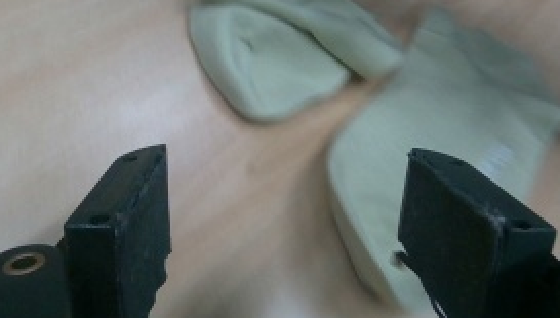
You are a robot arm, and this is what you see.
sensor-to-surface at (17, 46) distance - 6.2 inches
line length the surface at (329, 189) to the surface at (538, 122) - 4.5 inches
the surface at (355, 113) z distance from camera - 7.7 inches
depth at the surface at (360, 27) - 8.6 inches
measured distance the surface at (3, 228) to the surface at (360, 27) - 6.8 inches
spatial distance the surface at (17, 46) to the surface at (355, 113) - 5.4 inches
